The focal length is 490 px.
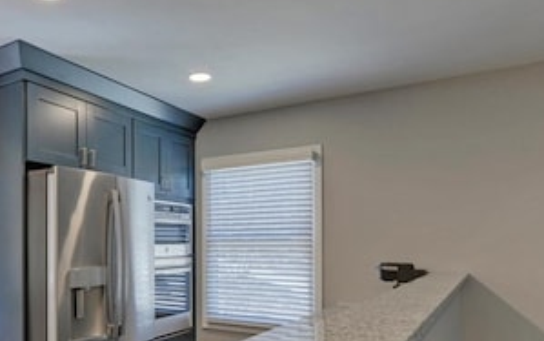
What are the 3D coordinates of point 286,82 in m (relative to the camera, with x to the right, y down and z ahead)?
(0.05, -0.57, 3.50)

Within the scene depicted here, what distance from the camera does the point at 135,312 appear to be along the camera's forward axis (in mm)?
3015

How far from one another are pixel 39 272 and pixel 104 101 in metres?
1.28

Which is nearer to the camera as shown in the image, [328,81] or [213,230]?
[328,81]

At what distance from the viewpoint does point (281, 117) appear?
4.06m

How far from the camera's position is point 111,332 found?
277 centimetres

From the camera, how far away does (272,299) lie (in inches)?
153

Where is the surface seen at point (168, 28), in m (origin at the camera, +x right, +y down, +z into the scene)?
(-0.54, -0.71, 2.52)

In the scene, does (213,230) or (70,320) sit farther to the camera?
(213,230)

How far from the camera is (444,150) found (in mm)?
3614

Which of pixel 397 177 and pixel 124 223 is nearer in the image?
pixel 124 223

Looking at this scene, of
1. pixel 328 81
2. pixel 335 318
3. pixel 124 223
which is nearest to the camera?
pixel 335 318

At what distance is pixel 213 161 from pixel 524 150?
2132 millimetres

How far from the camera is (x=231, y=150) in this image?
4.19m

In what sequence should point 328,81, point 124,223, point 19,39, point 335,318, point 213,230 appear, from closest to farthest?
1. point 335,318
2. point 19,39
3. point 124,223
4. point 328,81
5. point 213,230

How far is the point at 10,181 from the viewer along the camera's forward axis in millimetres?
2564

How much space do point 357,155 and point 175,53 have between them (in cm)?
161

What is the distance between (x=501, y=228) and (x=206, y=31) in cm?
220

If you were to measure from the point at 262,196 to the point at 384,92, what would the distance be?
1.14m

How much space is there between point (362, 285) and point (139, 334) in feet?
5.41

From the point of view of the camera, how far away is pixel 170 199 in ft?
12.7

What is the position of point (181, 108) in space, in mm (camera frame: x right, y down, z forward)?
(-754, -486, 3936)

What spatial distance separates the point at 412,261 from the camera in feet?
11.8
